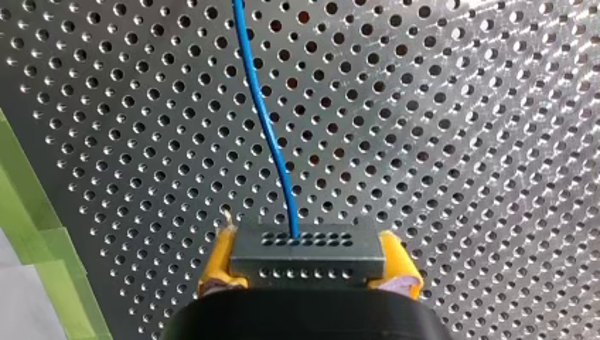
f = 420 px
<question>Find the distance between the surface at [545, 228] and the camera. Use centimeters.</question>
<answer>34.4 cm</answer>
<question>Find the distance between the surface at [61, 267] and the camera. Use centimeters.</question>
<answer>36.4 cm</answer>
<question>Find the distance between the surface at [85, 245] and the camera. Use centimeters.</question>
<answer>35.7 cm</answer>
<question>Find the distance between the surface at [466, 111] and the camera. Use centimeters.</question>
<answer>31.4 cm</answer>
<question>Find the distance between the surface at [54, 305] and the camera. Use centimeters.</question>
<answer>37.7 cm</answer>
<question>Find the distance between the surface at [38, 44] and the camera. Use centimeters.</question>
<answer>30.4 cm</answer>
